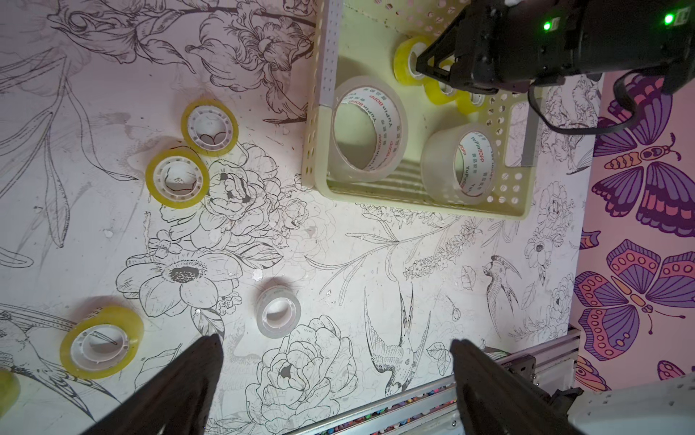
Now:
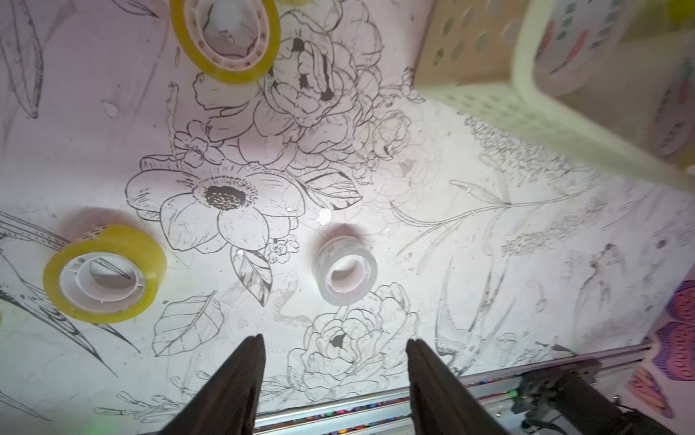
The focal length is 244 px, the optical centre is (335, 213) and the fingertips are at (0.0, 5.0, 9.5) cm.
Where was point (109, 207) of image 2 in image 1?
[104, 295]
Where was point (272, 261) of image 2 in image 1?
[222, 313]
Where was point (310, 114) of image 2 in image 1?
[236, 212]
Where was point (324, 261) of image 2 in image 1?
[259, 306]
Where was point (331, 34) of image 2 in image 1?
[243, 166]
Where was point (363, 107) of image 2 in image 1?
[272, 201]
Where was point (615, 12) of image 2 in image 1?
[399, 133]
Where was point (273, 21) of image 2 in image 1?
[204, 171]
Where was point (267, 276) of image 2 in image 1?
[220, 325]
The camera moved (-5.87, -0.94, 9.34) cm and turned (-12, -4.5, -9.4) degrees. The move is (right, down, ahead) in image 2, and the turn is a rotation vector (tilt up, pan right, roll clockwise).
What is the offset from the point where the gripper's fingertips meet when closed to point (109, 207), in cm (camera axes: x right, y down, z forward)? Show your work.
Same point in image 1: (104, 295)
Lens distortion: small
Corrected for the turn = (104, 295) rotated by (12, 4.5, 9.4) degrees = (139, 205)
Shift in x = 139 - 109 = 30 px
Pixels from centre = 139 - 335 = -196 px
Depth = (focal length * move right - pixels from centre * move ahead) / shift = (244 * (-5.87) - (-196) * 9.34) / 30 = (-1432.28 - (-1830.64)) / 30 = 398.36 / 30 = 13.3 cm
Right of the camera = (x - centre x) * depth / focal length = (109 - 335) * 13.3 / 244 = -12.3 cm
Down from the camera = (y - centre y) * depth / focal length = (207 - 213) * 13.3 / 244 = -0.3 cm
Offset = (right, down, depth) - fingertips = (-12.3, -0.3, 13.3) - (0.0, 5.0, 9.5) = (-12.3, -5.3, 3.8) cm
Would the fingertips close on that exact spot? no
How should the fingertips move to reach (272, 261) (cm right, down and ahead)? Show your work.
Same point in image 1: (222, 313)
Lens distortion: small
Corrected for the turn = (222, 313) rotated by (12, 4.5, 9.4) degrees = (240, 239)
Shift in x = 240 - 272 = -32 px
Pixels from centre = 240 - 335 = -95 px
Depth = (focal length * move right - pixels from centre * move ahead) / shift = (244 * (-5.87) - (-95) * 9.34) / (-32) = (-1432.28 - (-887.3)) / (-32) = -544.98 / (-32) = 17.0 cm
Right of the camera ~ -4.4 cm
Down from the camera ~ 3.1 cm
Offset = (right, down, depth) - fingertips = (-4.4, 3.1, 17.0) - (0.0, 5.0, 9.5) = (-4.4, -1.9, 7.5) cm
Would the fingertips close on that exact spot? no
